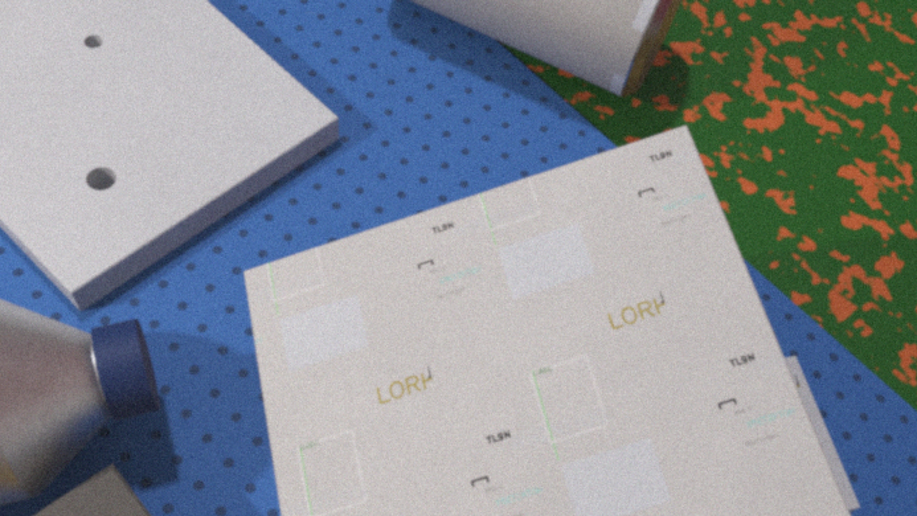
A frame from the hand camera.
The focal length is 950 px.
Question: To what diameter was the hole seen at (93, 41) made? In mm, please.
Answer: 7mm

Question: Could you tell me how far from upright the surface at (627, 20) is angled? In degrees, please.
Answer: 36°

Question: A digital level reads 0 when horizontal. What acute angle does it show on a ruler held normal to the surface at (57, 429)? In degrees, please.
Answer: 22°

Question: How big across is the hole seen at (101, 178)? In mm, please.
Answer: 11mm

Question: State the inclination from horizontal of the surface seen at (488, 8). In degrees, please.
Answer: 88°

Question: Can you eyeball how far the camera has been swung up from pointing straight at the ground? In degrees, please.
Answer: 32°

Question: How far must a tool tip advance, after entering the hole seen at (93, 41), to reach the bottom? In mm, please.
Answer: 5mm

